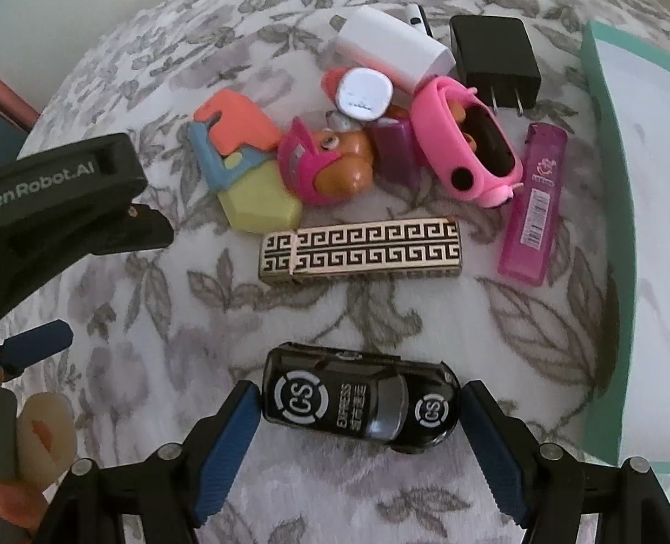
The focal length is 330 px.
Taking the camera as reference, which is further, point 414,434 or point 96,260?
point 96,260

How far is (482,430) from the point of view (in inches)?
3.27

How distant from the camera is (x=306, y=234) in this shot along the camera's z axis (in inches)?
5.28

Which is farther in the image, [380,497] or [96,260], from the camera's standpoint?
[96,260]

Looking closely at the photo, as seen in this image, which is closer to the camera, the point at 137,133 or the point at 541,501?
the point at 541,501

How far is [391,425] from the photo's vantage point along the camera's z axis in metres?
0.096

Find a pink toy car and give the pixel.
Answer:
(469,147)

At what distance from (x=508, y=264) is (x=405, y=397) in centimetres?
6.3

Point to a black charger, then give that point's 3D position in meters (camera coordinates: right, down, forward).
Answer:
[494,59], at (0.074, -0.106, 0.124)

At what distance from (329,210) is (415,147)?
2.02 inches

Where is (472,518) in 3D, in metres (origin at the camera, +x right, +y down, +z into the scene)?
(0.054, 0.098, 0.097)

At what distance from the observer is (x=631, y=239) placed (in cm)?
8.2

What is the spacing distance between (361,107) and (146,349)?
16.1 centimetres

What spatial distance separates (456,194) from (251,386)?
96mm

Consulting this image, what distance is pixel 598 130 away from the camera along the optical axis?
0.401ft

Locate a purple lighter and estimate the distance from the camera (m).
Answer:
(535, 207), 0.115 m

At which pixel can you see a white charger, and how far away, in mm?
(395, 47), 110 mm

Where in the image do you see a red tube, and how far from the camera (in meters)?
(359, 91), 0.112 meters

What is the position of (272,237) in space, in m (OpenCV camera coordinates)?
(-0.026, -0.015, 0.138)

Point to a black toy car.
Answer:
[359,398]

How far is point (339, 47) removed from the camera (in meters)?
0.122

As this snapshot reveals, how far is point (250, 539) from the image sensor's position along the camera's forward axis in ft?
0.383

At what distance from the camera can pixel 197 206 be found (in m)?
0.177
